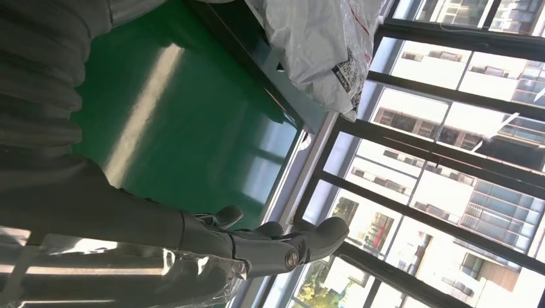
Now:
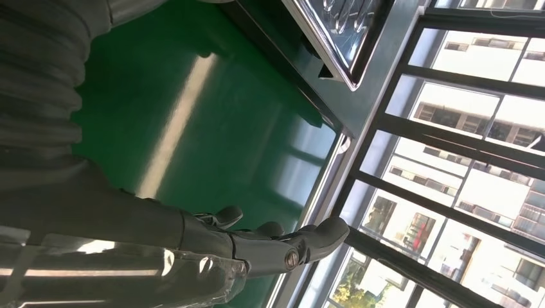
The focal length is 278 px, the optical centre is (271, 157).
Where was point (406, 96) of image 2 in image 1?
[367, 100]
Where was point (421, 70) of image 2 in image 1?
[381, 76]
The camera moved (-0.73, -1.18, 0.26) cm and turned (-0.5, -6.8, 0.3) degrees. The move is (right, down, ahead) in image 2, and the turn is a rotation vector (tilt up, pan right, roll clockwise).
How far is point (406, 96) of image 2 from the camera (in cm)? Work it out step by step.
Match in image 1: (367, 100)
Lens distortion: small
With the camera's turn undone = (367, 100) rotated by (0.5, 6.8, -0.3) degrees = (406, 94)
Disparity in y = 94 - 96 = -2 px, too small to triangulate
Depth ~ 232.5 cm
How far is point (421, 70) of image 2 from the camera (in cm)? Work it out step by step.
Match in image 1: (381, 76)
Lens distortion: small
With the camera's turn undone = (381, 76) rotated by (0.5, 6.8, -0.3) degrees = (421, 68)
Disparity in y = 68 - 70 = -2 px, too small to triangulate
Depth ~ 232.9 cm
